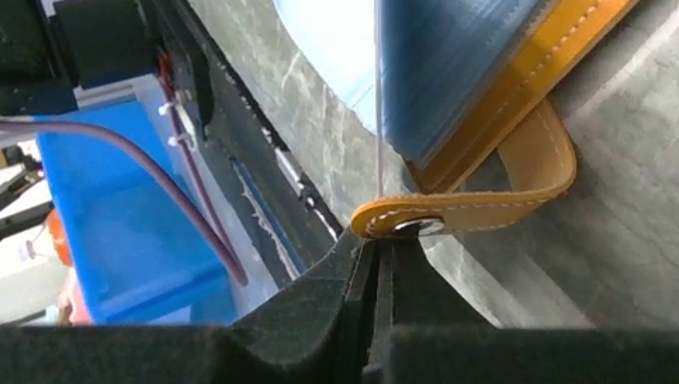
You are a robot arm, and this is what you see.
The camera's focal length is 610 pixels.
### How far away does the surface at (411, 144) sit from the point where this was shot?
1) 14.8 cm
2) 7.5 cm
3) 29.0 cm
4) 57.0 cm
1

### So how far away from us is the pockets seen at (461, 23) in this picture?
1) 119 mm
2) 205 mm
1

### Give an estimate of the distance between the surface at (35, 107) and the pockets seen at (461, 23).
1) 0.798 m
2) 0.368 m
2

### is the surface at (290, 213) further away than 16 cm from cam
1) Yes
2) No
1

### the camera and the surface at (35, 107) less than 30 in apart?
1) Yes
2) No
1

